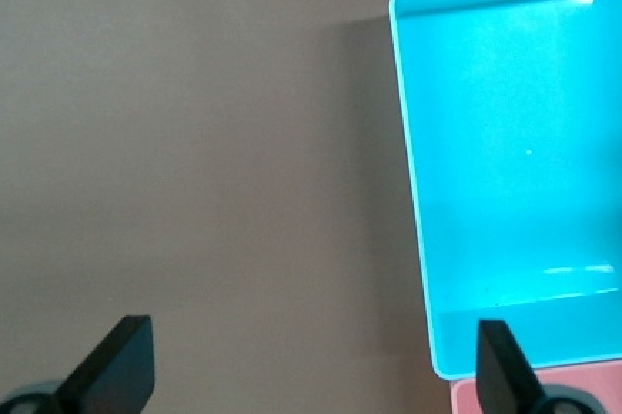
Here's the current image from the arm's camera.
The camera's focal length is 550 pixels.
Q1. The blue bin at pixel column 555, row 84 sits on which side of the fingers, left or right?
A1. Right.

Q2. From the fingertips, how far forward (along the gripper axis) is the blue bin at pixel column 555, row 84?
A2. Around 36.8 cm.

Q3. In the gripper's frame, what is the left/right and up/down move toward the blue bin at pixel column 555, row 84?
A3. Right 20.3 cm / up 6.1 cm.

